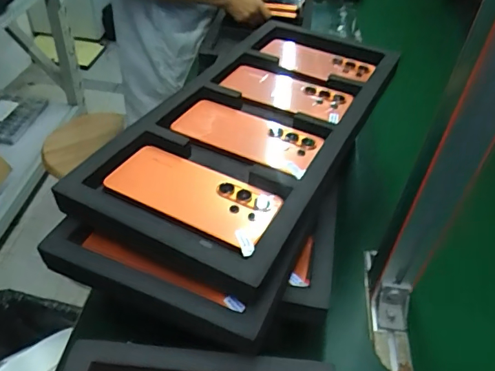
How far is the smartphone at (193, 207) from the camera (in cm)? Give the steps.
Edges: (126, 159), (266, 229)
Actual size across the line of sight ≈ 15.6 cm
Size in the image = √((266 − 126)² + (229 − 159)²) = 157 px
Focal length ≈ 450 px
Depth = focal length × actual size / size in the image = 450 × 15.6 / 157 = 44.7 cm
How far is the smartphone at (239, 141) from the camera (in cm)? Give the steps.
Edges: (185, 111), (313, 160)
Actual size across the line of sight ≈ 16.0 cm
Size in the image = √((313 − 185)² + (160 − 111)²) = 137 px
Depth = focal length × actual size / size in the image = 450 × 16.0 / 137 = 52.6 cm
